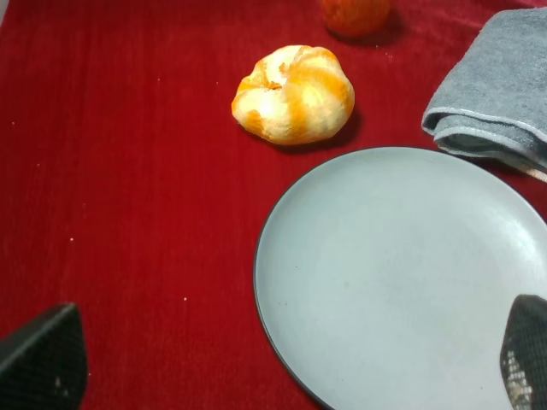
The point at (143, 313) — depth? No need to be exact.
Roughly 368 mm
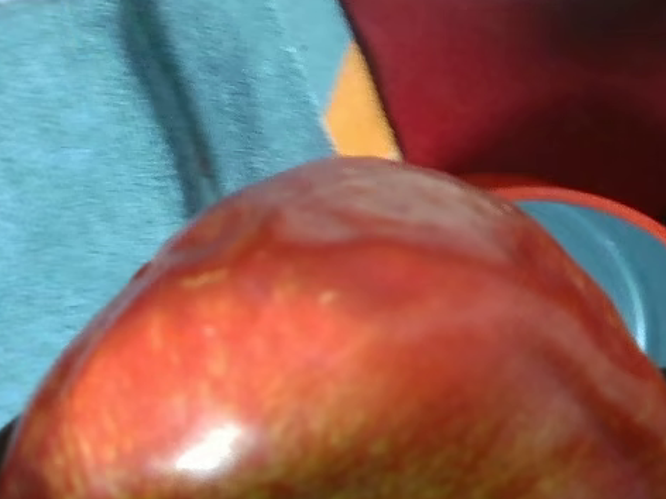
The point at (30, 54) — depth? No need to be exact.
Roughly 254 mm
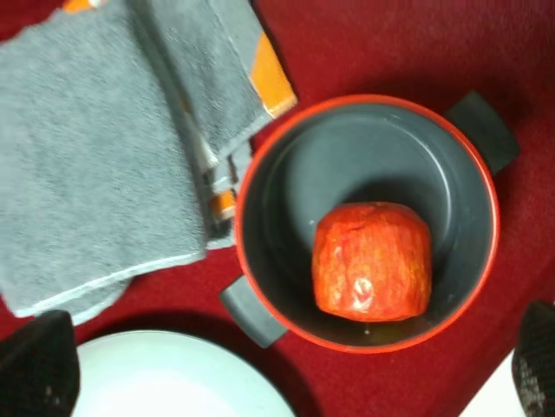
The point at (533, 142) — depth? No need to be exact.
Roughly 344 mm
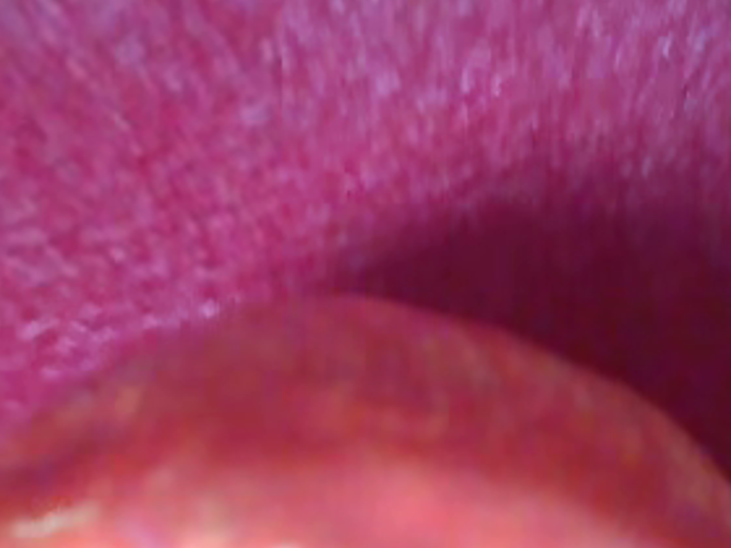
The point at (463, 105) — depth? No need to be exact.
Roughly 153 mm
